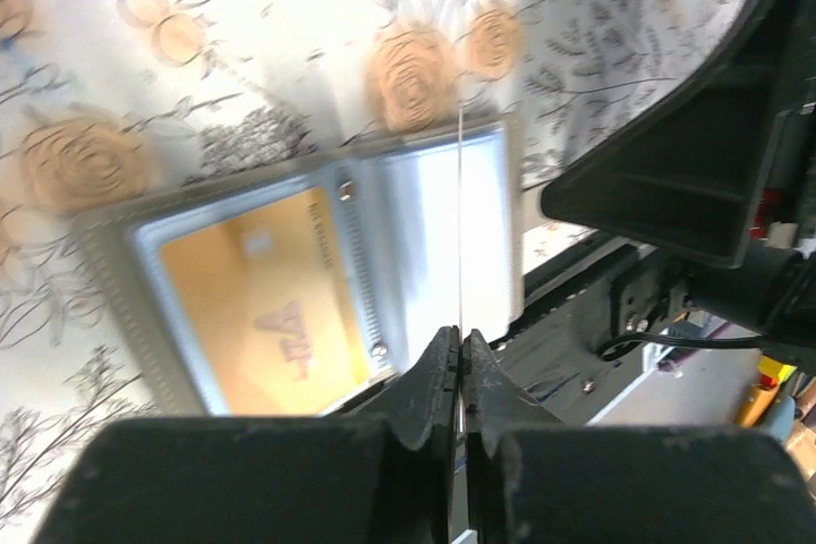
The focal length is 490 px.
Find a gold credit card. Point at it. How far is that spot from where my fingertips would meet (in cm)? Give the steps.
Where the fingertips would meet: pixel (458, 338), depth ≈ 14.9 cm
Gold credit card: pixel (254, 266), depth ≈ 16.8 cm
Ahead = object depth - fingertip depth = 16.8 - 14.9 = 1.9 cm
Right of the fingertips ≈ -7.1 cm
Down from the fingertips ≈ -2.2 cm
Straight-line distance = √(ahead² + right² + down²) = √(1.9² + (-7.1)² + (-2.2)²) = 7.7 cm
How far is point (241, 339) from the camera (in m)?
0.174
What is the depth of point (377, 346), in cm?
21.4
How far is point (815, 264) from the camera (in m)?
0.287
